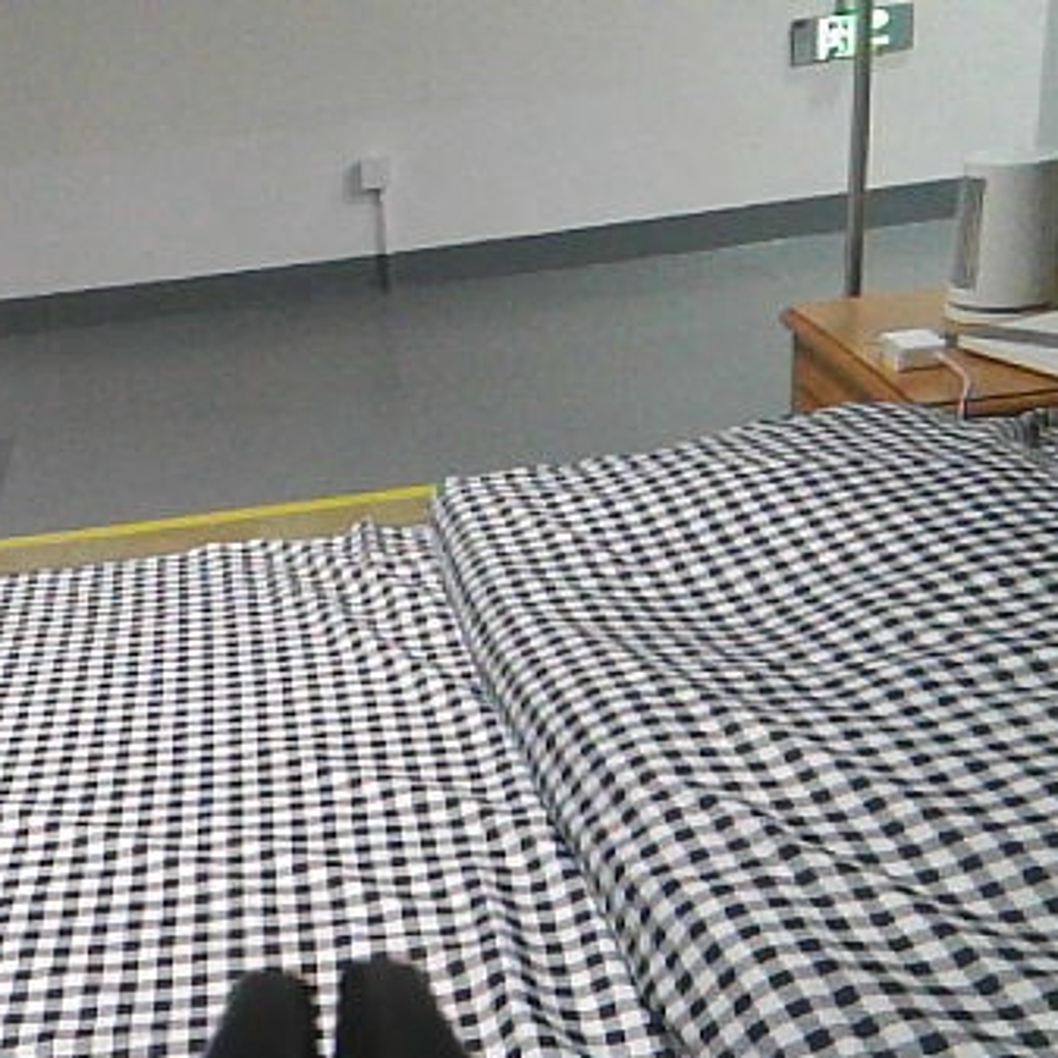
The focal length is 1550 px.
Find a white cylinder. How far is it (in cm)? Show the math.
Position in the image: (1012, 189)
Opposite edges: (1002, 310), (1012, 154)
Size in the image = sqrt((1012 - 1002)^2 + (310 - 154)^2) = 156 px
Physical size ≈ 17.7 cm
Distance = focal length * physical size / size in the image = 1550 * 17.7 / 156 = 175.9 cm
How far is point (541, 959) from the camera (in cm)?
86.6
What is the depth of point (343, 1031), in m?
0.114
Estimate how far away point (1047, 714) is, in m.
0.878
